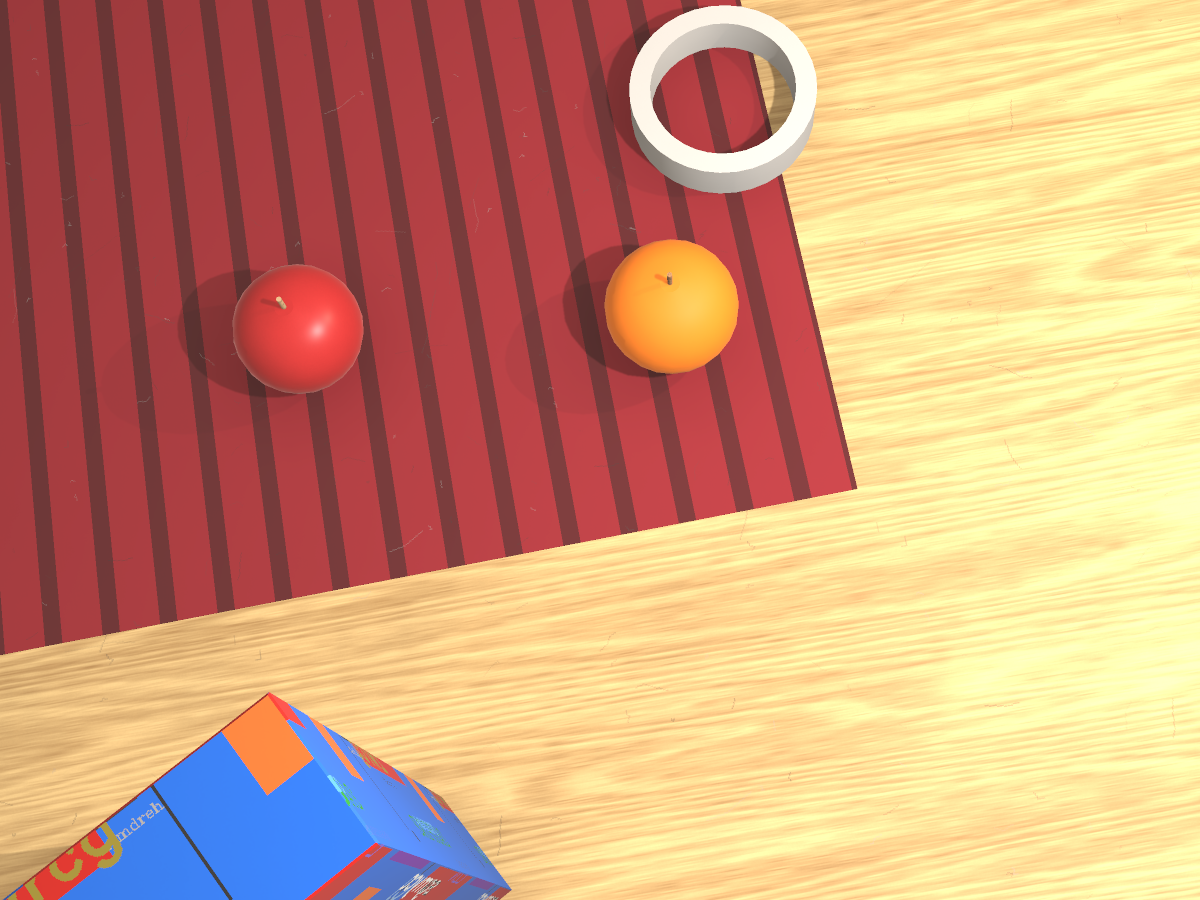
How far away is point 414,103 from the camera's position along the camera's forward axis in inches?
35.56

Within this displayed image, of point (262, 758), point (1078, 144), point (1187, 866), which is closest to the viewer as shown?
point (262, 758)

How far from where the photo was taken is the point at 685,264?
801mm

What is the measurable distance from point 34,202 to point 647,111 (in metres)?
0.335

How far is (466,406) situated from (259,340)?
0.110 m

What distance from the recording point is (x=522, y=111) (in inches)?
35.34

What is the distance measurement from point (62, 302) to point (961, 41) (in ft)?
1.638

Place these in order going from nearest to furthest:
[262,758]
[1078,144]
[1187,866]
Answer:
[262,758] < [1187,866] < [1078,144]

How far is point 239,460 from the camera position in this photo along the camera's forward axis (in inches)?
33.44

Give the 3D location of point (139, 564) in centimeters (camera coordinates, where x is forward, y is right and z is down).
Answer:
(83.7, -23.1, 5.8)

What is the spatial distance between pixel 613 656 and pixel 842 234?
25.0cm

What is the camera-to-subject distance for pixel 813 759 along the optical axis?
0.788 m

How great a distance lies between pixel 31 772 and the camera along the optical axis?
0.809m

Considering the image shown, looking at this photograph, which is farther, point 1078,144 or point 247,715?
point 1078,144

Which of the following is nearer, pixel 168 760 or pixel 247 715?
pixel 247 715

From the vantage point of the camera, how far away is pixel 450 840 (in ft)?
2.201

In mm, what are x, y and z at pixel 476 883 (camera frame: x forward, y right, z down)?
(675, -50, 176)

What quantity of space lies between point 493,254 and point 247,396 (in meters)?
0.147

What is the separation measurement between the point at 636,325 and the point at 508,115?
0.551 ft

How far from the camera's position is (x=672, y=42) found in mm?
877

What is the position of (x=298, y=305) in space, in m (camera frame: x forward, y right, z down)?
(0.808, -0.146, -0.070)

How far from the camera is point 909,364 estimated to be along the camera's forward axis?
2.763 feet

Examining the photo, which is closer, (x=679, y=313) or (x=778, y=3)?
(x=679, y=313)
